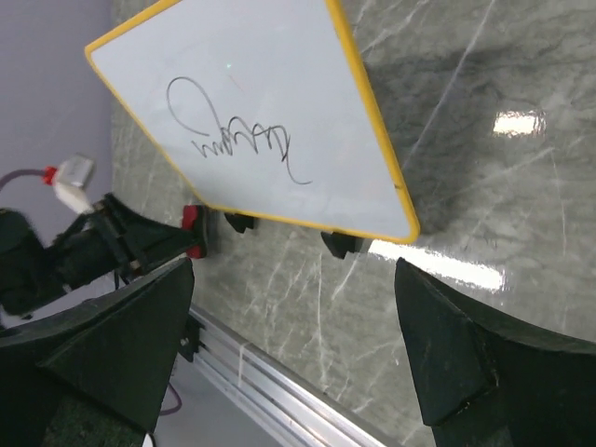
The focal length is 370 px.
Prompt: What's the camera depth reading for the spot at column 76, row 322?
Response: 8.2 cm

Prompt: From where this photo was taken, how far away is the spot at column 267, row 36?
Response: 21.0 cm

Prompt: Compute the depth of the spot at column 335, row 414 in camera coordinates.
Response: 37.5 cm

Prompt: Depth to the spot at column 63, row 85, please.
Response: 68.4 cm

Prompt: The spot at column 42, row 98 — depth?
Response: 66.6 cm

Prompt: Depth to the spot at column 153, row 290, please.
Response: 11.1 cm

